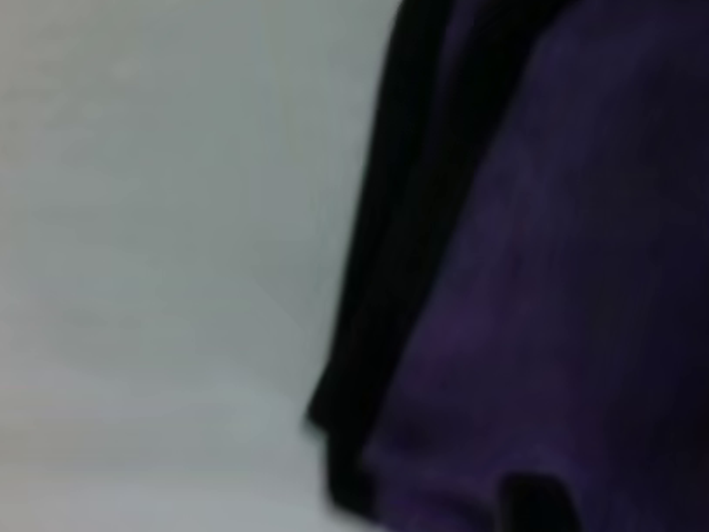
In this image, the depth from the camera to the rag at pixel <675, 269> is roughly 15.9 cm.
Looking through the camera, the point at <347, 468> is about 17.7 cm away.
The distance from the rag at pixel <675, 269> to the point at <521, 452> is 3.8 cm.
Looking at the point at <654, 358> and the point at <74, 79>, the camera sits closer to the point at <654, 358>.
